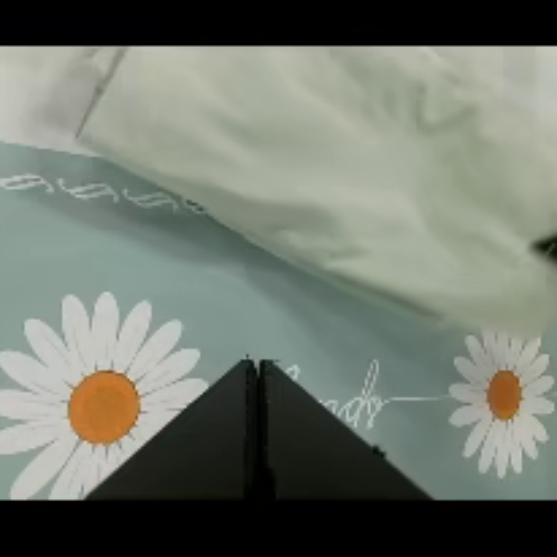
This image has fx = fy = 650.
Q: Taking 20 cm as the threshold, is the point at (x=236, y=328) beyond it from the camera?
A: Yes.
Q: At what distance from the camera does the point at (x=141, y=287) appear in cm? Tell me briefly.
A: Depth: 35.1 cm.
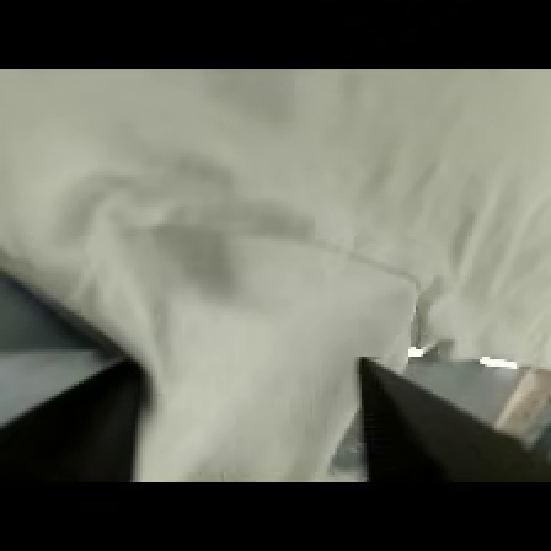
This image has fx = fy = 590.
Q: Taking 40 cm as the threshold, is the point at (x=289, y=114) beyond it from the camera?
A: No.
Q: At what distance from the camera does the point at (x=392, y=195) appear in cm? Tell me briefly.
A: Depth: 19.9 cm.
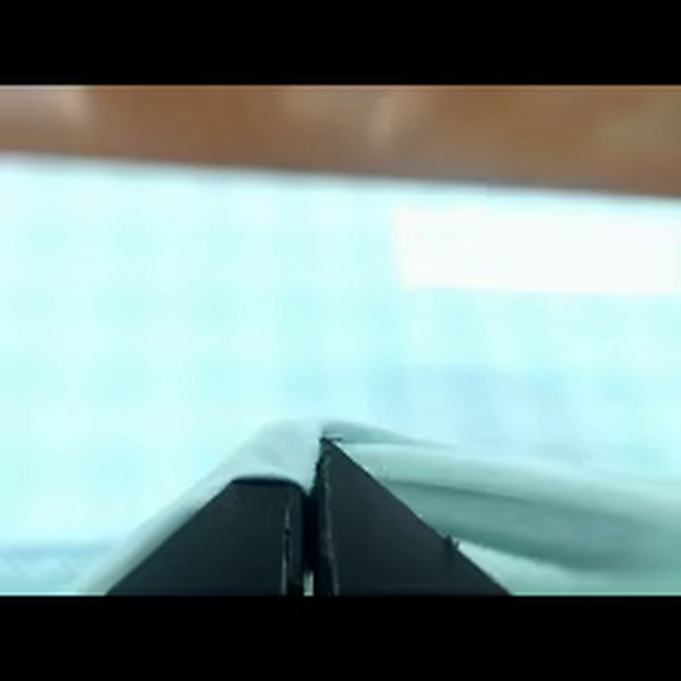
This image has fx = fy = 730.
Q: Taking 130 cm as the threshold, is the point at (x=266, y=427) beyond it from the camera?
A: No.
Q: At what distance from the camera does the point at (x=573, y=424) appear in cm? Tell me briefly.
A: Depth: 66.4 cm.
